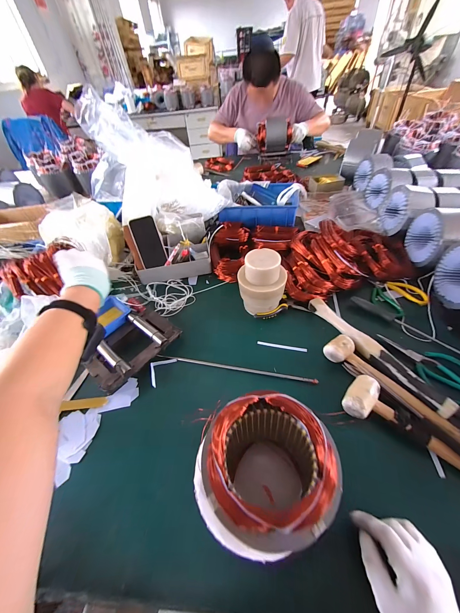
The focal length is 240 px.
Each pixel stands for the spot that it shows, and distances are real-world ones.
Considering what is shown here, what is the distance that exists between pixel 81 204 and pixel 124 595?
81.6 cm

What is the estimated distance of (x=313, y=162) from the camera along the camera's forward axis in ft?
4.54

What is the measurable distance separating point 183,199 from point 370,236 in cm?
61.4

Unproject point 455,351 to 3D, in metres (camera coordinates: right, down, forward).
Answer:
(0.478, 0.095, 0.517)

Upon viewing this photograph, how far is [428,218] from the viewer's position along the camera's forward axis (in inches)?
26.51

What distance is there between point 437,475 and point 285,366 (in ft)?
0.95

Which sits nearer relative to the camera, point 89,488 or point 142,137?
point 89,488

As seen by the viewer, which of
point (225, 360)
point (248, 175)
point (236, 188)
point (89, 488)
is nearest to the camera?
point (89, 488)

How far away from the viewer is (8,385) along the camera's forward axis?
250 millimetres

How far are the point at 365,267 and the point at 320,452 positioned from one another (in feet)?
1.94

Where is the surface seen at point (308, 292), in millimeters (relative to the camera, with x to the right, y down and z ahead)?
(214, -37, 661)

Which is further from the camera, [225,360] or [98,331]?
[225,360]

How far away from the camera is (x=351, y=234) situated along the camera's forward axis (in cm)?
80.6

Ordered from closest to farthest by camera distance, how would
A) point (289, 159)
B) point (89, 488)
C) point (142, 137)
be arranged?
point (89, 488), point (142, 137), point (289, 159)

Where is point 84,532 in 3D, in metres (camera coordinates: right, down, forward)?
(-0.219, 0.340, 0.366)

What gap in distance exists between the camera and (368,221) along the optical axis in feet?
2.91

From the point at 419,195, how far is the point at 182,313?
0.82m

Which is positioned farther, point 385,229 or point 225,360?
point 385,229

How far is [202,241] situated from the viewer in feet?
2.51

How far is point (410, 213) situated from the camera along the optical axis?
2.463ft

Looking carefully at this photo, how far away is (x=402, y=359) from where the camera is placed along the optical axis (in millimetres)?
506

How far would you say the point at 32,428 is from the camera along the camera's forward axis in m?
0.24

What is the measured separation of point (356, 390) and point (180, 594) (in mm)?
385
